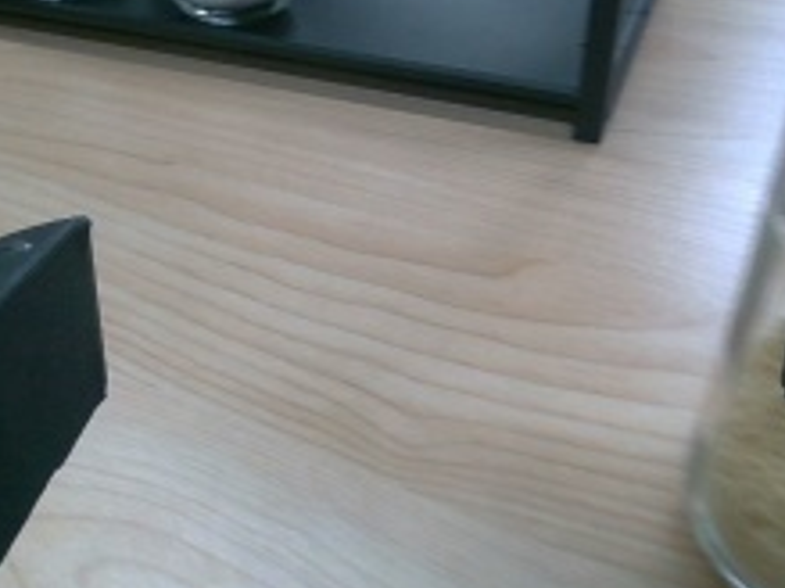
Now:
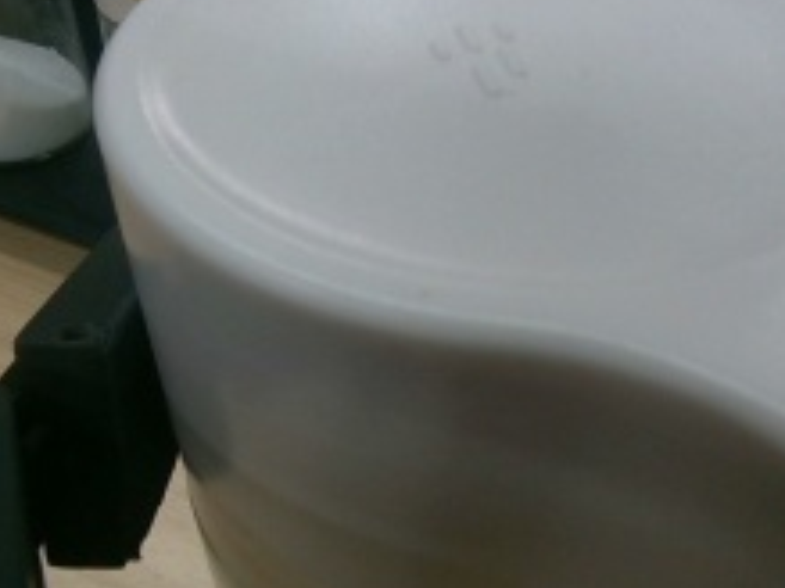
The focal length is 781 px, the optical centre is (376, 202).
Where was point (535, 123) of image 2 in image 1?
out of view
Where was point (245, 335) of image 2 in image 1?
out of view
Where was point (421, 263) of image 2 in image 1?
out of view
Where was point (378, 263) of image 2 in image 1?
out of view
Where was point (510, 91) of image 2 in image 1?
out of view
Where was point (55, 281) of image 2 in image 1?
[107, 61]
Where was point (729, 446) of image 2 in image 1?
out of view
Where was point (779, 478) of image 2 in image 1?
out of view
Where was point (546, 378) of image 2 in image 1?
out of view
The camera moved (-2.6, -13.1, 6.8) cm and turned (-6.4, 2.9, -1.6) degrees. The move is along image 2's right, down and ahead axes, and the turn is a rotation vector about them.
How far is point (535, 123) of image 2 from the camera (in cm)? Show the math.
Same point in image 1: out of view, so can't triangulate
Depth by eye: about 5.2 cm
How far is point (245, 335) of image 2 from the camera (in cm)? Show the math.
Same point in image 1: out of view, so can't triangulate
Depth by eye: about 4.7 cm
